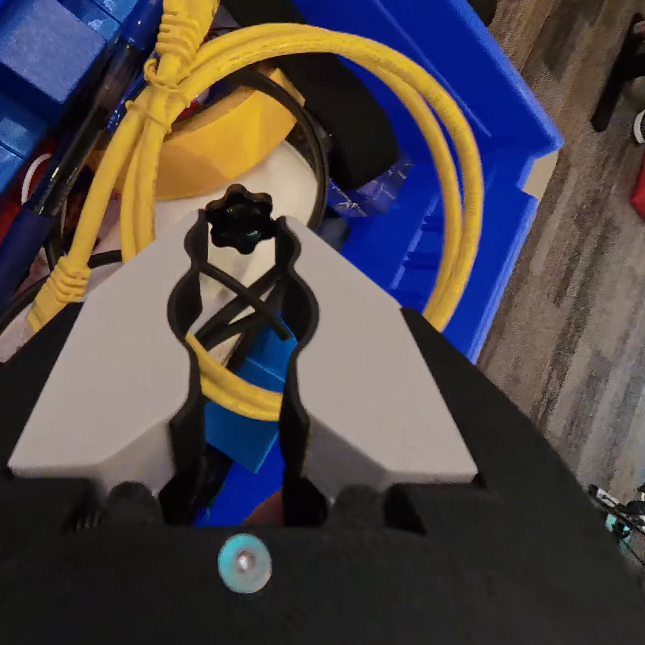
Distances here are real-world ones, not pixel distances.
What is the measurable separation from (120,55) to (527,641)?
0.156 m

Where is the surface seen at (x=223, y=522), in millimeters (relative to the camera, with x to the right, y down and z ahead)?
(-46, 83, 197)

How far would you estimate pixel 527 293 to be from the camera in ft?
5.776

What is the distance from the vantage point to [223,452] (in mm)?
181

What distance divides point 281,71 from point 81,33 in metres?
0.063

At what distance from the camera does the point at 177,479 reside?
0.160m

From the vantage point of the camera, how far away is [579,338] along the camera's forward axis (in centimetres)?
201.0

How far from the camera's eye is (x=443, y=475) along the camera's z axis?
0.233ft

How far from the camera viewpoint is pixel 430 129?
0.538 ft

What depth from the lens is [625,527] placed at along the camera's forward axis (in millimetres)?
2343

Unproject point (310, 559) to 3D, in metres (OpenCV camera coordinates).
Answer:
(-0.003, 0.026, 0.055)

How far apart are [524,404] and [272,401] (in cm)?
184.6

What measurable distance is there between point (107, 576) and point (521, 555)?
0.050 meters

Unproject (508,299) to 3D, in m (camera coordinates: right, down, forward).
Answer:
(0.617, -0.105, 1.699)

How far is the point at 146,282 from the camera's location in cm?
9.4

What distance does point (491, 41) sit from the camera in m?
0.186

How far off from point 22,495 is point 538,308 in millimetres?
1933
